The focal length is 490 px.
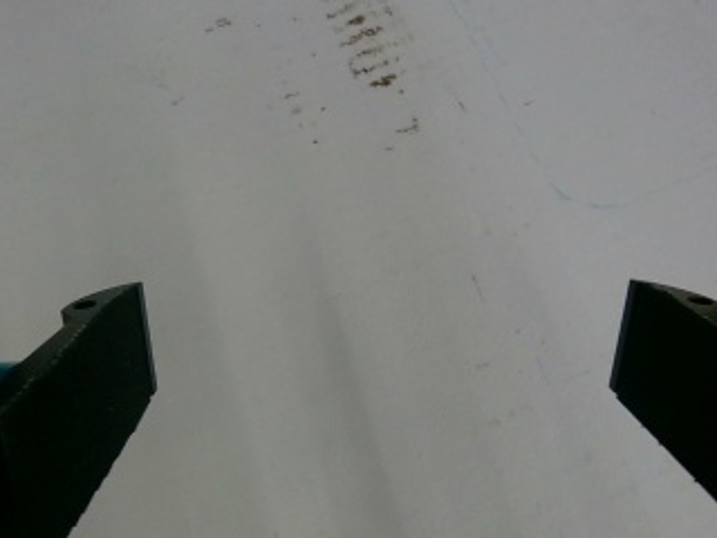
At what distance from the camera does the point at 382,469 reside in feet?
0.75

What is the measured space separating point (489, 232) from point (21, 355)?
244 millimetres

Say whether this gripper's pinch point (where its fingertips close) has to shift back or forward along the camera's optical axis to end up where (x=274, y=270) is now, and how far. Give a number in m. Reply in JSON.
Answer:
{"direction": "forward", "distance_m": 0.136}

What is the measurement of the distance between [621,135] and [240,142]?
0.22 metres

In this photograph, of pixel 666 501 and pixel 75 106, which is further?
pixel 75 106

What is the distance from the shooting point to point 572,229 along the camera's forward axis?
269 mm

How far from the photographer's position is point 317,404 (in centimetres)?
23.3

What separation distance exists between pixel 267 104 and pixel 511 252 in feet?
0.52

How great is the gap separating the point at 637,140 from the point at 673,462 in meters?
0.17

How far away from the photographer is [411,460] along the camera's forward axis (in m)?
0.23

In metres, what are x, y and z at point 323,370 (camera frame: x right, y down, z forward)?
(-0.017, 0.050, 0.237)

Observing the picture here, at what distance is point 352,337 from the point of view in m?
0.24

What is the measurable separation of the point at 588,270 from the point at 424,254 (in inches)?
3.42

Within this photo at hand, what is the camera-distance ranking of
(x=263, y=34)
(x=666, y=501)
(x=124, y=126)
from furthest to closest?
(x=263, y=34)
(x=124, y=126)
(x=666, y=501)

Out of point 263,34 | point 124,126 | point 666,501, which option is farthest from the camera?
point 263,34

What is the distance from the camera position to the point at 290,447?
22.6 cm

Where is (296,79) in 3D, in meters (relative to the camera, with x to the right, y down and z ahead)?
(-0.036, -0.109, 0.279)

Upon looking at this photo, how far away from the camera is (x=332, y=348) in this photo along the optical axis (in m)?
0.24

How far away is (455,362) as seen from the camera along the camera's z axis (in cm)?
24.4

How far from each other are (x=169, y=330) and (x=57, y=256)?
0.234 feet

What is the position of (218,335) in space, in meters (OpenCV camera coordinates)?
(-0.069, 0.033, 0.237)

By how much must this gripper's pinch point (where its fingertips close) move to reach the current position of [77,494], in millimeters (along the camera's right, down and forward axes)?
(-44, 27, -43)

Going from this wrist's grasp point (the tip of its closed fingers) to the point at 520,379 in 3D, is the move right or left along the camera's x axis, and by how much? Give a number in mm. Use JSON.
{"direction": "right", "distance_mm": 78}

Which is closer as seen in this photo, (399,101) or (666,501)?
(666,501)

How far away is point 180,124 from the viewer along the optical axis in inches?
10.44

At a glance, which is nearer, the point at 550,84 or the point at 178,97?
the point at 178,97

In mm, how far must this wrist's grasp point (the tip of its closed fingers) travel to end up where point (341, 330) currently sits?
133
